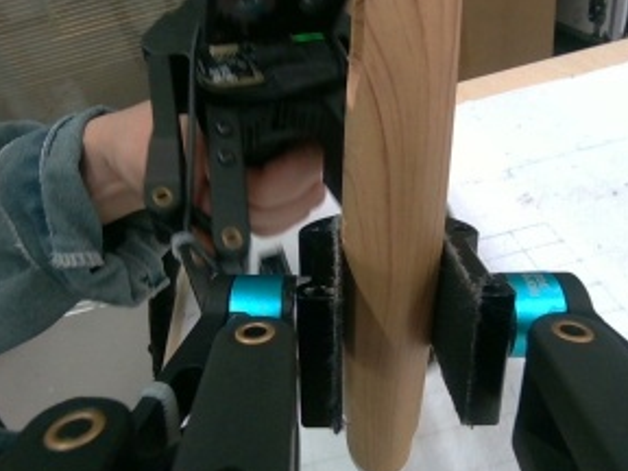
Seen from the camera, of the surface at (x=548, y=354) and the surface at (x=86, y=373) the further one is the surface at (x=86, y=373).
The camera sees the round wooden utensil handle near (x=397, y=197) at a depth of 84 mm.
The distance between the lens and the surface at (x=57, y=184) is 277 mm.
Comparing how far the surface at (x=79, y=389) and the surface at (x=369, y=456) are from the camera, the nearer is the surface at (x=369, y=456).
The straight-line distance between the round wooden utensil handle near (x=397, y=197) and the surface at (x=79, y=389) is 1315 mm.
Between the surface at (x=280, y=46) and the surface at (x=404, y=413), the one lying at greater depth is the surface at (x=280, y=46).
